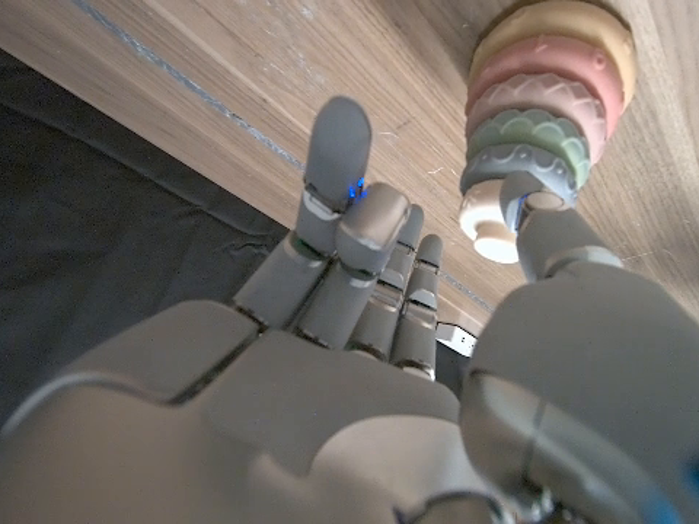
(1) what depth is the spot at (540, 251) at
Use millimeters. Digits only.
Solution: 76
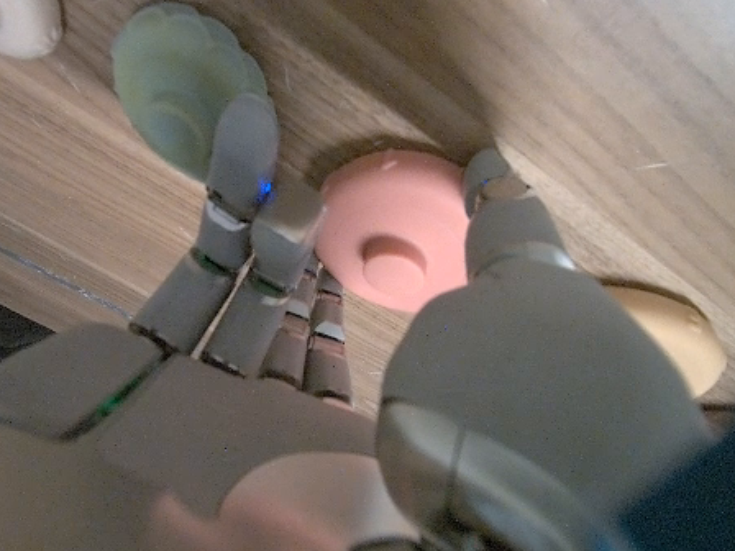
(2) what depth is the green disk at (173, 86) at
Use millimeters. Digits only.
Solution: 123
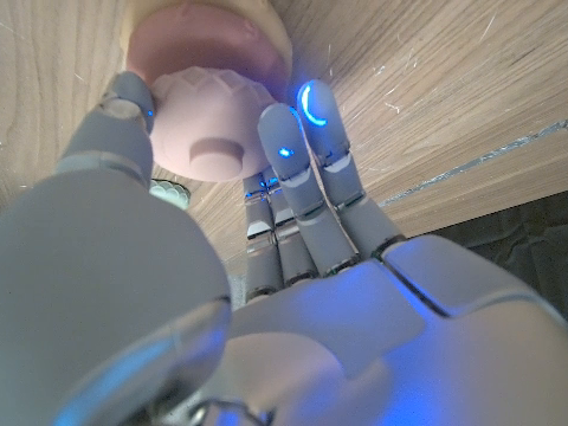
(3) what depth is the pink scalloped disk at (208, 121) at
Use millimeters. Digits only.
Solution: 121
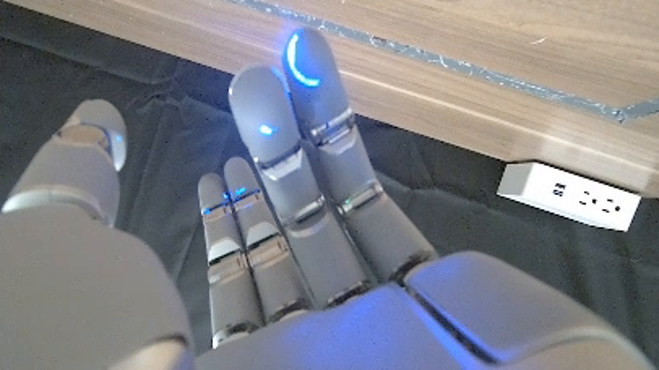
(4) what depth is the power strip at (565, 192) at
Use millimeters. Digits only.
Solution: 504
